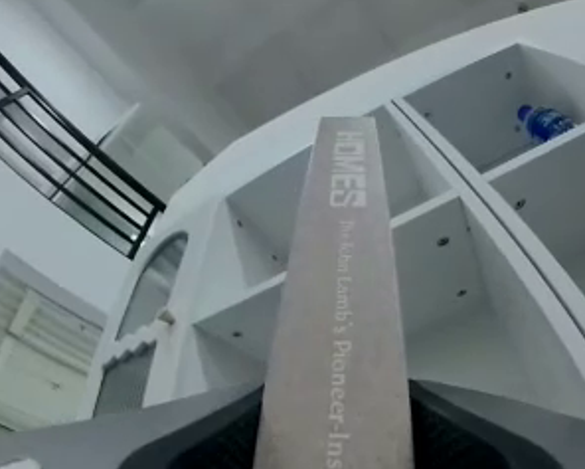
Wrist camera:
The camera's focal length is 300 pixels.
1. For this image, determine the depth of the spot at pixel (348, 40). Give it in metres.
2.95
2. What's the range from the camera to the spot at pixel (212, 2)? Give it in metres.
2.69
3. does the spot at pixel (115, 78) sit closer to the lens than the spot at pixel (556, 56) does
True or false?
False
4. Which is closer: the spot at pixel (109, 117), the spot at pixel (380, 390)?
spot at pixel (380, 390)
5. please estimate depth for the spot at pixel (481, 10)
Give it in metres.
2.59
